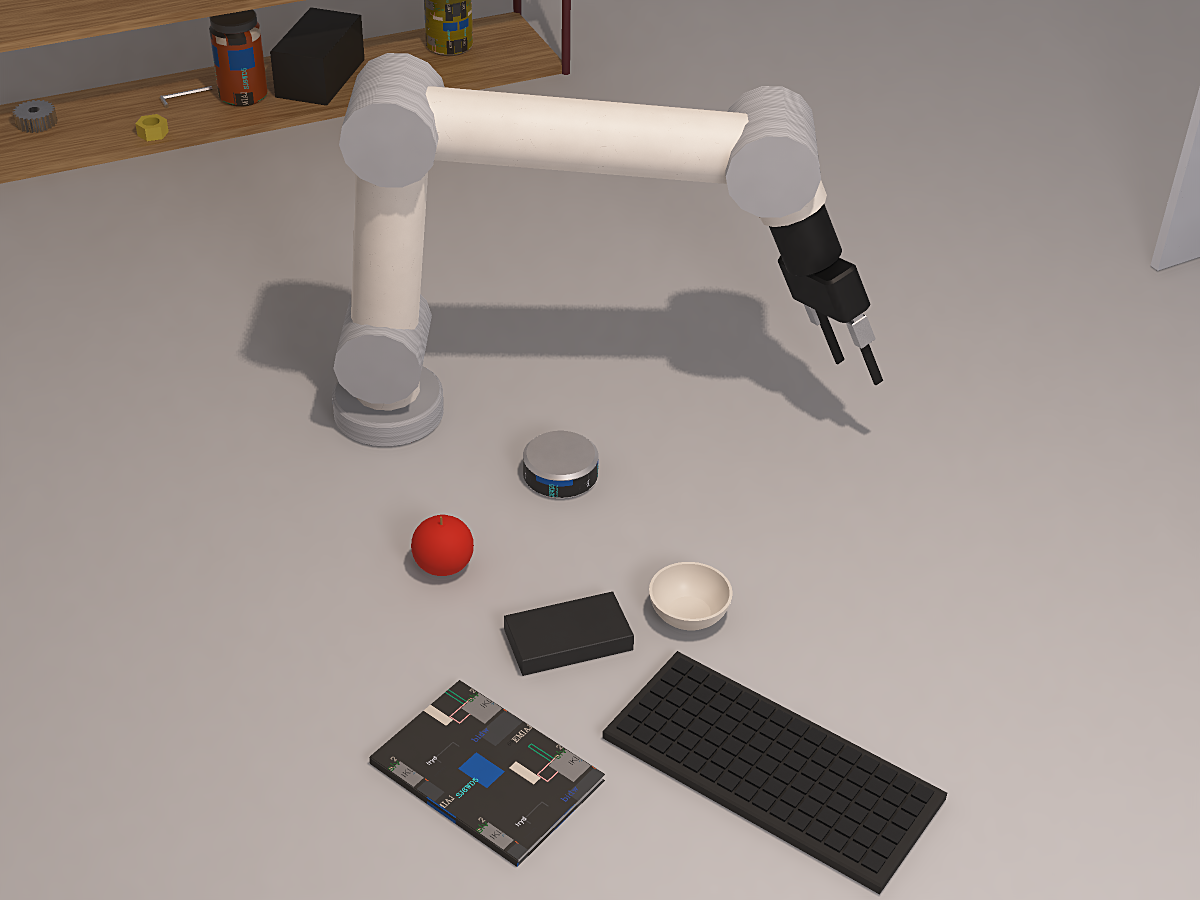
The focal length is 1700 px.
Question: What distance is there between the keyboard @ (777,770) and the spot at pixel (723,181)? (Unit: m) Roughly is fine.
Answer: about 0.6 meters

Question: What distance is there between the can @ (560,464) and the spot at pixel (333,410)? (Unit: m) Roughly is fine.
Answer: about 0.3 meters

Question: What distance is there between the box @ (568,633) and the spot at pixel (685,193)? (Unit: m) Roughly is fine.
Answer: about 0.9 meters

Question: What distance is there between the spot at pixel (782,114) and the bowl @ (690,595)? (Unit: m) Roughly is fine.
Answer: about 0.5 meters

